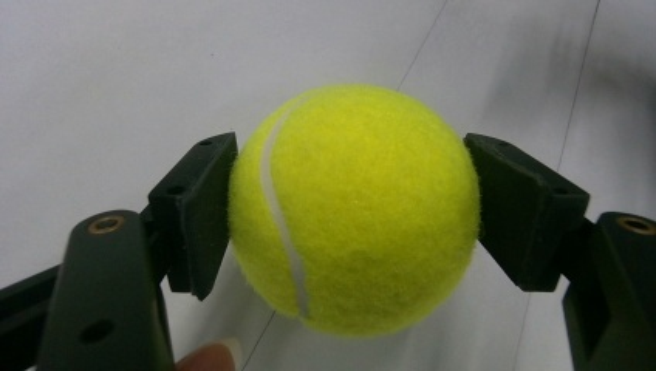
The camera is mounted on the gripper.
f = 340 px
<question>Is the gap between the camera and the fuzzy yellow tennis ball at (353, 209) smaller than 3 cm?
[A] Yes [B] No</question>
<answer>B</answer>
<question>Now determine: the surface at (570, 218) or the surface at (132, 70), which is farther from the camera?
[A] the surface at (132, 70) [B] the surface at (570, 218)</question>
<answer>A</answer>
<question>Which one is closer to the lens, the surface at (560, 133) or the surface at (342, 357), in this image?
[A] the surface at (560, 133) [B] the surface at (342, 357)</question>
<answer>B</answer>
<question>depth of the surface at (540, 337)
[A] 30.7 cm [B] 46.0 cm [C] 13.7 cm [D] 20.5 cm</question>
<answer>C</answer>
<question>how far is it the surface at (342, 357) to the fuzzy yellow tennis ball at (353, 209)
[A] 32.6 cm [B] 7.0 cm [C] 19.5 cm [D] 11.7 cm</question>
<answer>B</answer>
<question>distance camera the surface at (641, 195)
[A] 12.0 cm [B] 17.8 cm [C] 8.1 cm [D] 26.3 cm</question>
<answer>B</answer>
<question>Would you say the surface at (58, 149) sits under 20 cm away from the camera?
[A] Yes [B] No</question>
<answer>A</answer>
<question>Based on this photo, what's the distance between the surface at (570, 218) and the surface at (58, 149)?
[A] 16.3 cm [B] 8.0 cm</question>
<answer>A</answer>
